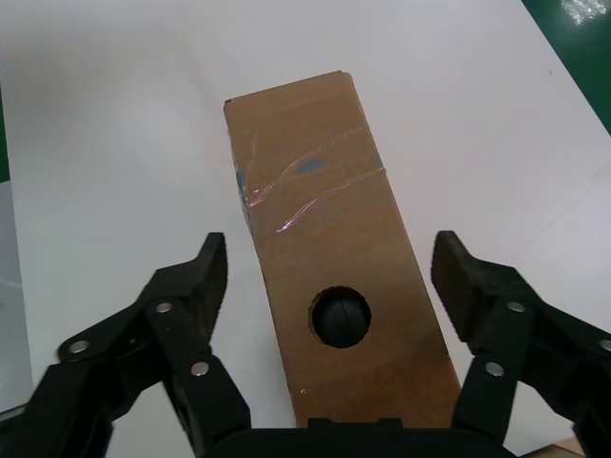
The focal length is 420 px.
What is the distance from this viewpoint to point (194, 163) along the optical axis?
1.371 ft

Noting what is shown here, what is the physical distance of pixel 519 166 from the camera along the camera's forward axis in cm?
40.2

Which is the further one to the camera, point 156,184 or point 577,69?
point 577,69

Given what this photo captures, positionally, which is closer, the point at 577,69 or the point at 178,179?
the point at 178,179

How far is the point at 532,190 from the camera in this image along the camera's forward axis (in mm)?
394

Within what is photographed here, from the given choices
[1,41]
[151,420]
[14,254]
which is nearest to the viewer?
[151,420]

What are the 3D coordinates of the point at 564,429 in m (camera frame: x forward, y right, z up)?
(0.318, 0.201, -0.156)

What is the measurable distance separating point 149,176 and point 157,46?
0.520ft

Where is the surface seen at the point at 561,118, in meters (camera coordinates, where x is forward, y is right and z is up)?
(0.415, 0.257, 0.111)

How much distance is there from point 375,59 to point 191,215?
0.254 meters

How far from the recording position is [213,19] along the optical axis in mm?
470

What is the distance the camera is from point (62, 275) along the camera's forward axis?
15.44 inches

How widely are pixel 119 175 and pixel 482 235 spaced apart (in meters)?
0.358

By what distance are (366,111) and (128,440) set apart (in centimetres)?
37.5

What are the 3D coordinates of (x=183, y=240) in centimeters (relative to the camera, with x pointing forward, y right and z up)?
(39.5, -11.5, -1.1)

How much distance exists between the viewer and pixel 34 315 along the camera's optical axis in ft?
1.253

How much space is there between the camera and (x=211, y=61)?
0.453 metres

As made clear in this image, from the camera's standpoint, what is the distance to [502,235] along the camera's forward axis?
1.255 ft

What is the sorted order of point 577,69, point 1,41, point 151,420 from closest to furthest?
point 151,420 < point 1,41 < point 577,69

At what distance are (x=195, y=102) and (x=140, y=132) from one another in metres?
0.064

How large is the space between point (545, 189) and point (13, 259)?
804 mm

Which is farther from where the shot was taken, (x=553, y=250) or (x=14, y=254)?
(x=14, y=254)

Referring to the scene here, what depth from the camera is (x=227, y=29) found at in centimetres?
46.5
